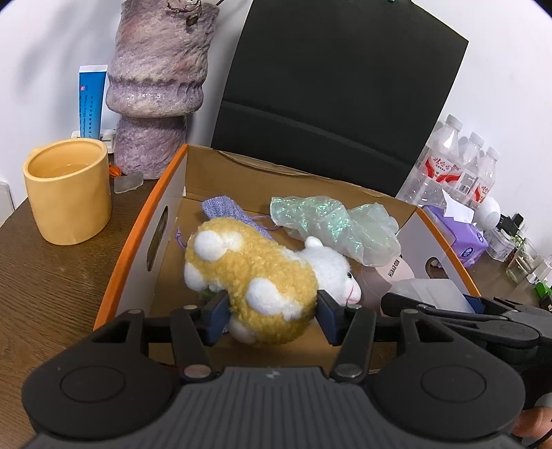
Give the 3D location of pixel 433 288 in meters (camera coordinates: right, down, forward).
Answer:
(0.139, 0.048, 0.190)

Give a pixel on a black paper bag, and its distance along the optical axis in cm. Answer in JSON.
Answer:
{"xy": [331, 90], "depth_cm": 24.5}

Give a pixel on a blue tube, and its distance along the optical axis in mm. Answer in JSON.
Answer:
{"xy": [91, 100], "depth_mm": 249}

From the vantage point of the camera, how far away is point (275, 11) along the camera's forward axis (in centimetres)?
19.1

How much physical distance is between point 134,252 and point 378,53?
0.298 metres

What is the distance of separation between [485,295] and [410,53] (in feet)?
1.406

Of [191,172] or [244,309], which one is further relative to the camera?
[191,172]

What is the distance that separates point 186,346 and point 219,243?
0.271 ft

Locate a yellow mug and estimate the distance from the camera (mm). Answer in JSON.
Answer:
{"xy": [67, 190], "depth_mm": 167}

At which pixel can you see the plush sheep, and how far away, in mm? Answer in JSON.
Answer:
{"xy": [255, 276], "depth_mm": 138}

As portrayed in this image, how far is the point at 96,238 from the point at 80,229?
0.022 m

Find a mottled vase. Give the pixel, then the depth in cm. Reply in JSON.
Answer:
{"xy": [159, 79], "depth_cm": 22.5}

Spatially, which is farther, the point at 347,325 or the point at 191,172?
the point at 191,172

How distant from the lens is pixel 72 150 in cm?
21.1

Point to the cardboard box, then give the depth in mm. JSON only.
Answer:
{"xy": [145, 221], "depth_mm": 159}

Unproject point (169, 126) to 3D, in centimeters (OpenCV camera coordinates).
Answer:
(-13.3, -13.5, 29.1)

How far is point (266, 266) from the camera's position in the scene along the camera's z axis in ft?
0.463

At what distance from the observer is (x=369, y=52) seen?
215 mm

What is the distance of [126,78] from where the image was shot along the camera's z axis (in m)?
0.212

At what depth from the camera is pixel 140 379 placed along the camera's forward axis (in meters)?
0.051

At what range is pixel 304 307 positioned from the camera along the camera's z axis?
134 millimetres

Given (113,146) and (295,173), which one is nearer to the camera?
(295,173)

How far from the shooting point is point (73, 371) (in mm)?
46
